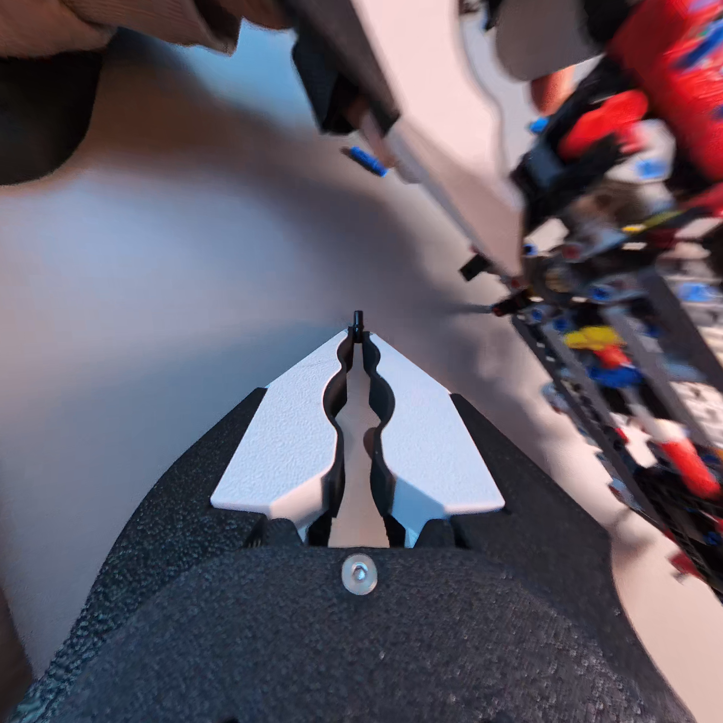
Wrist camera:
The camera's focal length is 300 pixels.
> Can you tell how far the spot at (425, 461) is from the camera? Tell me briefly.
Roughly 7.3 cm.
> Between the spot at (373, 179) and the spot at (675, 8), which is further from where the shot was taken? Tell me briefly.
The spot at (373, 179) is the more distant one.
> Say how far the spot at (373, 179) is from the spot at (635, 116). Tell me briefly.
13.2 cm
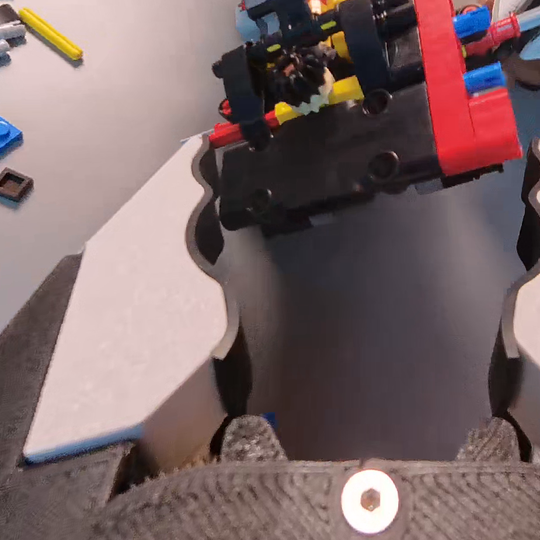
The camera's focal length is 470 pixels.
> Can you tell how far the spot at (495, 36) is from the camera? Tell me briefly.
Roughly 11.0 cm.
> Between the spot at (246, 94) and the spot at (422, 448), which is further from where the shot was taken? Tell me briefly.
The spot at (422, 448) is the more distant one.
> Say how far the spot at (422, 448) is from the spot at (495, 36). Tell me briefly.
13.8 cm
